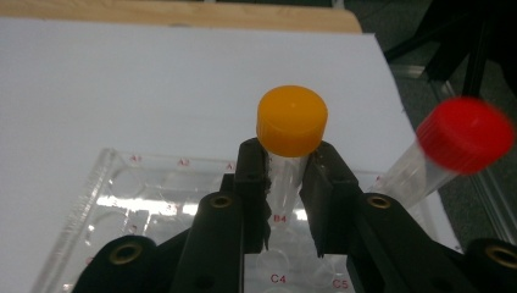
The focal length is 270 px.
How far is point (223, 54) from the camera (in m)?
0.292
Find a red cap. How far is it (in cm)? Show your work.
Position in the image: (466, 138)
Edges: (438, 163), (493, 107)
Size in pixels = sqrt((493 - 438)^2 + (163 - 107)^2) = 78 px
Real size: about 2.3 cm
Distance from the camera = focal length * real size / size in pixels = 270 * 2.3 / 78 = 8.0 cm
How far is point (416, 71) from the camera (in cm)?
121.8
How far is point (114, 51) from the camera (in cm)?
28.9
